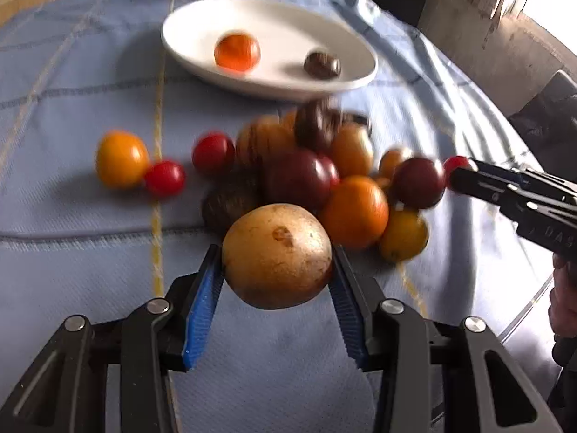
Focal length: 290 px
### Tell me if the tan round fruit seen at [276, 256] would slide into a 3 cm opening without touching the sides.
no

### Which sits in front relative to the camera, the tan round fruit seen at [276, 256] or the tabletop seen at [45, 107]?
the tan round fruit

